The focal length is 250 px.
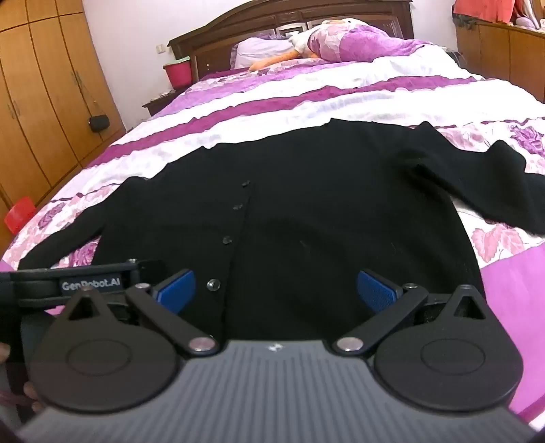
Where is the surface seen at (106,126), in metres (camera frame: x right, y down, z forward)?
(-1.702, -0.841, 2.026)

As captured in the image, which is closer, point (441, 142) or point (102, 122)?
point (441, 142)

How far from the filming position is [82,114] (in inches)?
68.56

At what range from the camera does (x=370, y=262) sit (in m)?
0.193

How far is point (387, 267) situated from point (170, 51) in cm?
250.4

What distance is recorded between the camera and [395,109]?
40.2 cm

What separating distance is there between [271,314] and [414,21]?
2.460 m

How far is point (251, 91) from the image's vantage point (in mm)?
808

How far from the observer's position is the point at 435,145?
0.275m

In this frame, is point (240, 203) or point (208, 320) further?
point (240, 203)

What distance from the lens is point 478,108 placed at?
14.03 inches

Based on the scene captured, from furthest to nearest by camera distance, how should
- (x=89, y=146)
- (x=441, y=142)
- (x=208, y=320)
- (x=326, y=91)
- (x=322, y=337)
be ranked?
1. (x=89, y=146)
2. (x=326, y=91)
3. (x=441, y=142)
4. (x=208, y=320)
5. (x=322, y=337)

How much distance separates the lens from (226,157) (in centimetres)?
41.7

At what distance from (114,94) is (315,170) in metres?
2.830

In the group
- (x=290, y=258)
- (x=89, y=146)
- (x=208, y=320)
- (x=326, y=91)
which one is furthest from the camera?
(x=89, y=146)

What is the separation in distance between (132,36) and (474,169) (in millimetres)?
2772

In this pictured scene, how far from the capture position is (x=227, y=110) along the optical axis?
710mm

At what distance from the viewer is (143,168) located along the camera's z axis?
51.1cm

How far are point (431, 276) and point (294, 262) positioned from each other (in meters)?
0.114

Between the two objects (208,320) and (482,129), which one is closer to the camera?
(208,320)

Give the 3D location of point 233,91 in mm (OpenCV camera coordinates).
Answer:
(-194, -548, 1063)

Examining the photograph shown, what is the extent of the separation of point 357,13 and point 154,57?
1864mm

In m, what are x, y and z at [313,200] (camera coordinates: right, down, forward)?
(0.040, -0.011, 0.270)
